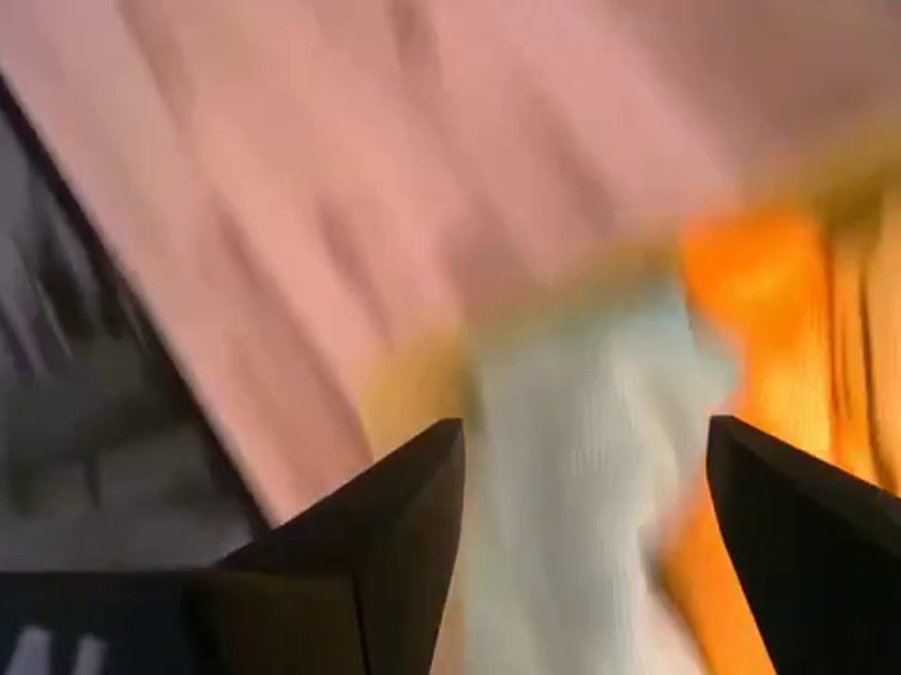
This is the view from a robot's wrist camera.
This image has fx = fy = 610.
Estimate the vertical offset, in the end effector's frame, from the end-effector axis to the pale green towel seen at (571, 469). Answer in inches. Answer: 3.9 inches down
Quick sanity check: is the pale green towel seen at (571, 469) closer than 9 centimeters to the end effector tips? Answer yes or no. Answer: no
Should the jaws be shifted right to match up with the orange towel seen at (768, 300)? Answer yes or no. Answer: yes
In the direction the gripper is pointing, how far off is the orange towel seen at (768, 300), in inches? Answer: roughly 5.3 inches
